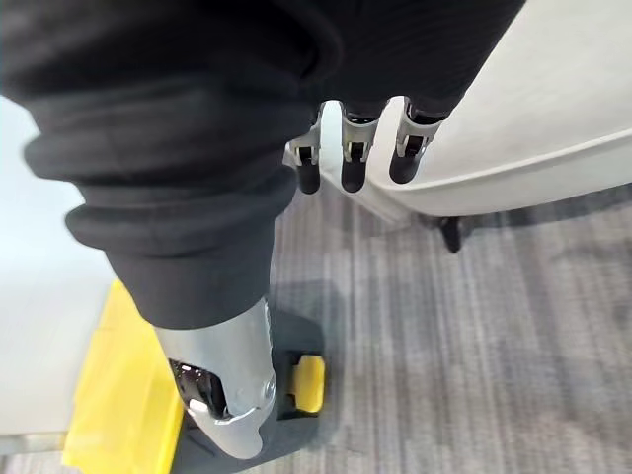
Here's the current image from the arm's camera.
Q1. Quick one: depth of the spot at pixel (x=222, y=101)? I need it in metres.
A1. Close to 0.043 m.

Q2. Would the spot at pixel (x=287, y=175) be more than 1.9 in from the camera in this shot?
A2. Yes.

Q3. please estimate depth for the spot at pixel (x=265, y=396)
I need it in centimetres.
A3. Roughly 9.0 cm from the viewpoint.

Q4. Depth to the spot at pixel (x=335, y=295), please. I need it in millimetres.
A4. I'd say 762 mm.

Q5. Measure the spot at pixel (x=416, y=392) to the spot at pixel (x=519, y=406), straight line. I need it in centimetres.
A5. 17.2 cm or so.

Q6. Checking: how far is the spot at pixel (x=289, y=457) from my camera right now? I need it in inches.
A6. That's 26.4 in.

